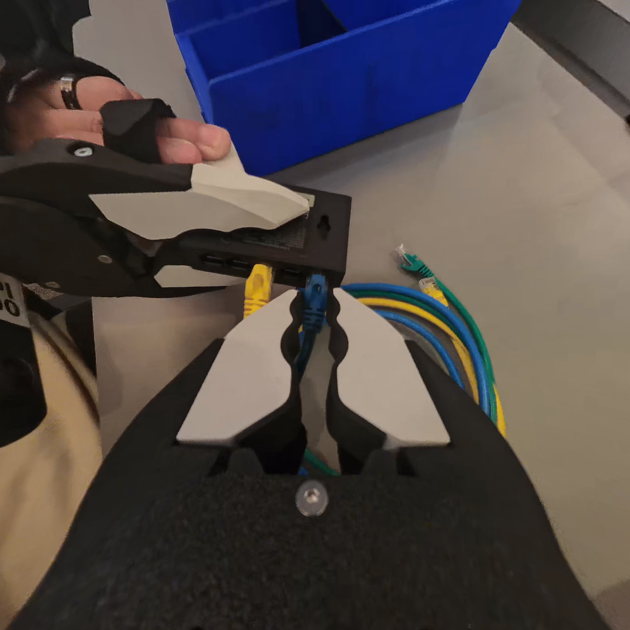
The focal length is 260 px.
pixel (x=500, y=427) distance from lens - 0.178 m
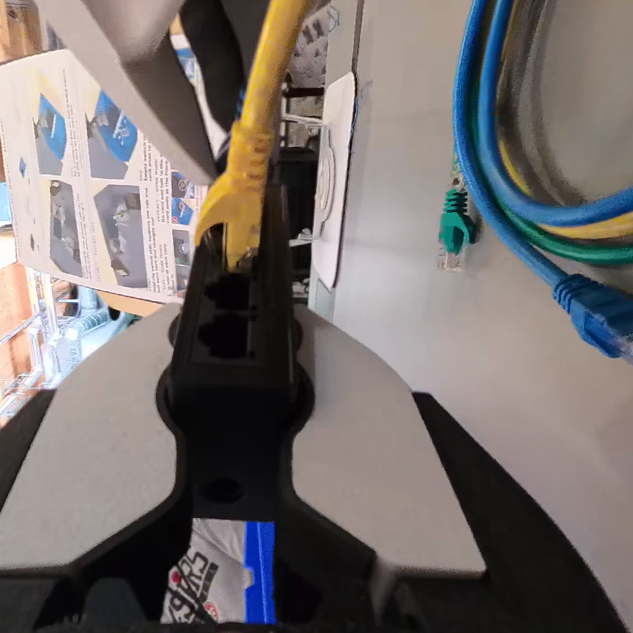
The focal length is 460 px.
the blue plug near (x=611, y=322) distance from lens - 0.144 m
